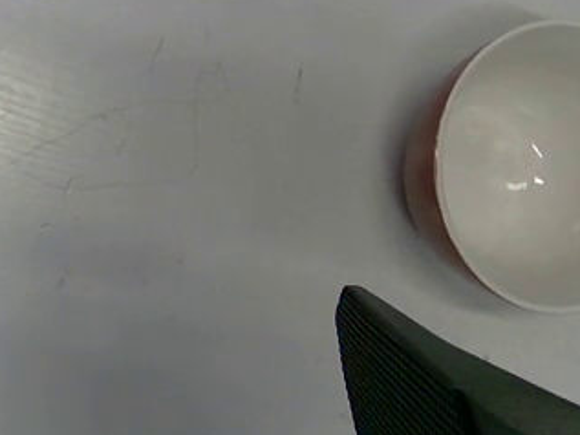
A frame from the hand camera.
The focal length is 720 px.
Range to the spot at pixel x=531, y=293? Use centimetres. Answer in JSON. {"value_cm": 31}
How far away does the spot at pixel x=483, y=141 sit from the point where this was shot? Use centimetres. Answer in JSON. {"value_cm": 35}
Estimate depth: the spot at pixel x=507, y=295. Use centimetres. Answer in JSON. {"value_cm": 29}
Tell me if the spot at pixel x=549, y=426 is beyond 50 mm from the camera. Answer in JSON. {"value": true}
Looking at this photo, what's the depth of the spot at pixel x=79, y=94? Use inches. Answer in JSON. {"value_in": 11}
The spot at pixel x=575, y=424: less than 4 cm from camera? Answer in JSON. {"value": false}
